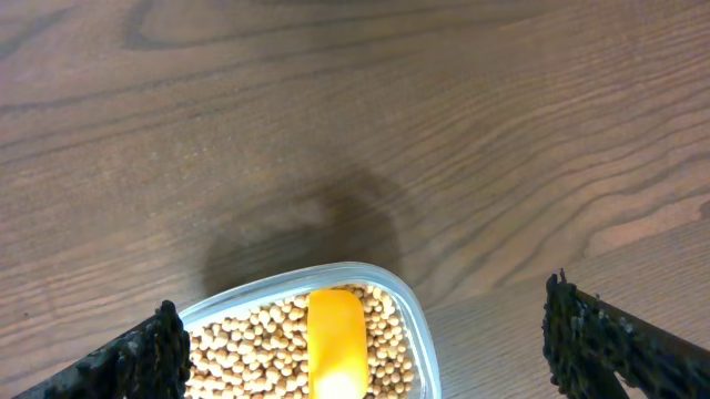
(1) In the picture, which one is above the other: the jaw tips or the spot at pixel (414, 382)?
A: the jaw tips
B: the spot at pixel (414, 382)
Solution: A: the jaw tips
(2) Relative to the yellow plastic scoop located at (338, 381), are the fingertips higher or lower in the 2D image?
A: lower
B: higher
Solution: B: higher
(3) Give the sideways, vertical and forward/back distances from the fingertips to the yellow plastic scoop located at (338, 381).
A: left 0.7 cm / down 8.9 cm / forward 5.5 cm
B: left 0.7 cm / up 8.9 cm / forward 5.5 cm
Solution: A: left 0.7 cm / down 8.9 cm / forward 5.5 cm
